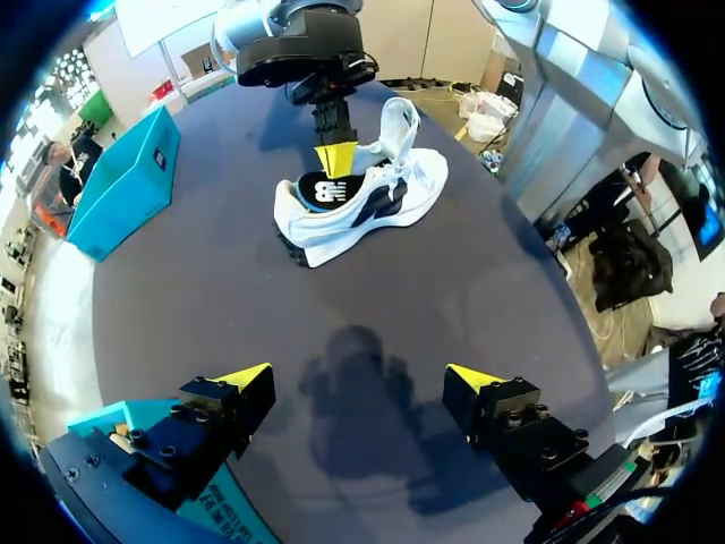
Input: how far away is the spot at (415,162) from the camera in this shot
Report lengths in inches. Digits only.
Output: 11.5
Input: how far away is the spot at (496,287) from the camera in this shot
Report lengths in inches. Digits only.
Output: 12.7
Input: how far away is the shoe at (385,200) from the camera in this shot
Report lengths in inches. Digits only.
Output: 11.7
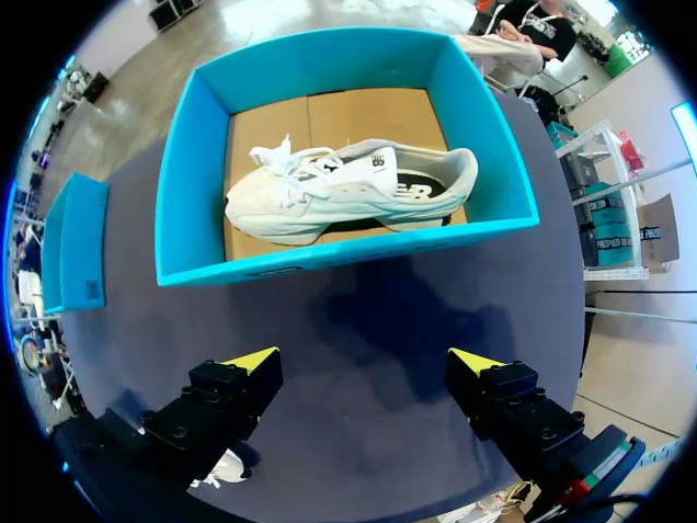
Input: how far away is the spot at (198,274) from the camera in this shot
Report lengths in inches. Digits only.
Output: 6.4
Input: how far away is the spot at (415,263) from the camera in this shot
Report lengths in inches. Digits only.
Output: 11.9
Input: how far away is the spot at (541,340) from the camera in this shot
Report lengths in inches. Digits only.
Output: 11.4
